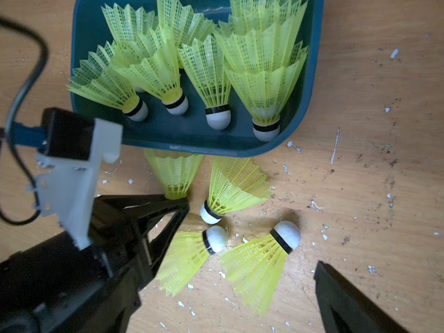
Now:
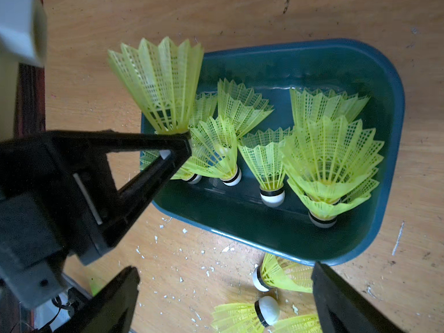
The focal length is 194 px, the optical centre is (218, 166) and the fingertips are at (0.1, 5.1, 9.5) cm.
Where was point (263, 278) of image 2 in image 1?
[213, 209]
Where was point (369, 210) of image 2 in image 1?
[299, 89]
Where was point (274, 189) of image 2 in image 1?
[218, 105]
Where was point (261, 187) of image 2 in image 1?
[205, 104]
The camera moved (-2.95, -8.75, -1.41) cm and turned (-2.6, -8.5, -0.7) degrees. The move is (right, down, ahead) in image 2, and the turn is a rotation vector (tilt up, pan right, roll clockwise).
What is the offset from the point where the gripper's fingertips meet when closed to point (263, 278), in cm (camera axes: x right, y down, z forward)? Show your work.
Match in image 1: (213, 209)
Lens distortion: small
With the camera's turn undone = (213, 209) rotated by (2.6, 8.5, 0.7) degrees = (241, 200)
Parallax in y = 200 - 278 = -78 px
Pixels from centre = 200 - 166 = 34 px
Depth = (focal length × move down - pixels from centre × move ahead) / parallax = (194 × (-8.75) - 34 × (-1.41)) / (-78) = (-1697.5 - (-47.94)) / (-78) = -1649.56 / (-78) = 21.1 cm
Right of the camera ≈ 4.9 cm
Down from the camera ≈ 11.4 cm
Offset = (right, down, depth) - fingertips = (4.9, 11.4, 21.1) - (0.1, 5.1, 9.5) = (4.8, 6.3, 11.6) cm
Between the fingers? no
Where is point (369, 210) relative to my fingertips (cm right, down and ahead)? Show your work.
Match in image 1: (299, 89)
Lens distortion: small
With the camera's turn undone = (299, 89) rotated by (2.6, 8.5, 0.7) degrees = (339, 73)
Parallax in y = 73 - 210 = -137 px
Pixels from centre = 73 - 166 = -93 px
Depth = (focal length × move down - pixels from centre × move ahead) / parallax = (194 × (-8.75) - (-93) × (-1.41)) / (-137) = (-1697.5 - 131.13) / (-137) = -1828.63 / (-137) = 13.3 cm
Right of the camera = (x - centre x) × depth / focal length = (369 - 218) × 13.3 / 194 = 10.4 cm
Down from the camera = (y - centre y) × depth / focal length = (210 - 166) × 13.3 / 194 = 3.0 cm
Offset = (right, down, depth) - fingertips = (10.4, 3.0, 13.3) - (0.1, 5.1, 9.5) = (10.3, -2.1, 3.8) cm
Between the fingers? no
